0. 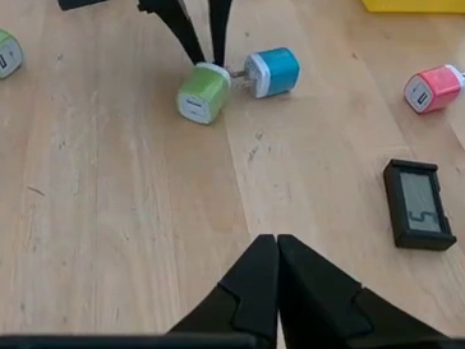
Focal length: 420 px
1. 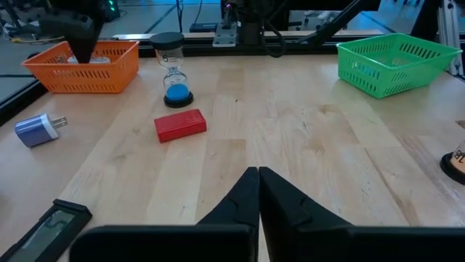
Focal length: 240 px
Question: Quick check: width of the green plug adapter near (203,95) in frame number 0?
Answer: I'd put it at 1.2 inches.

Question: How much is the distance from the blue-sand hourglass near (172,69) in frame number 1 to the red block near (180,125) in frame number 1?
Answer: The distance is about 3.6 inches.

